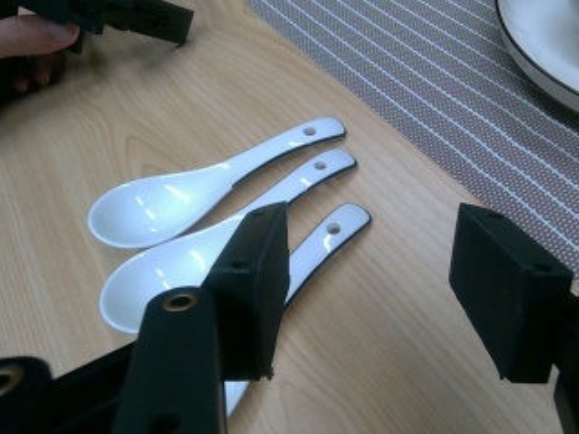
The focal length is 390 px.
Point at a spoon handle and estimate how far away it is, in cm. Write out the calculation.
Location: (321, 131)
Edges: (232, 169), (338, 123)
Size in pixels = √((338 - 232)² + (169 - 123)²) = 116 px
Actual size ≈ 6.3 cm
Depth = focal length × actual size / size in pixels = 390 × 6.3 / 116 = 21.2 cm
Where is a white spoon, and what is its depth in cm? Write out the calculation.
Location: (170, 266)
Edges: (103, 317), (328, 150)
Size in pixels = √((328 - 103)² + (317 - 150)²) = 280 px
Actual size ≈ 12.8 cm
Depth = focal length × actual size / size in pixels = 390 × 12.8 / 280 = 17.8 cm
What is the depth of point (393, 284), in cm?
17.5
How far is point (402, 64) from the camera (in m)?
0.242
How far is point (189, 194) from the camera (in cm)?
20.3
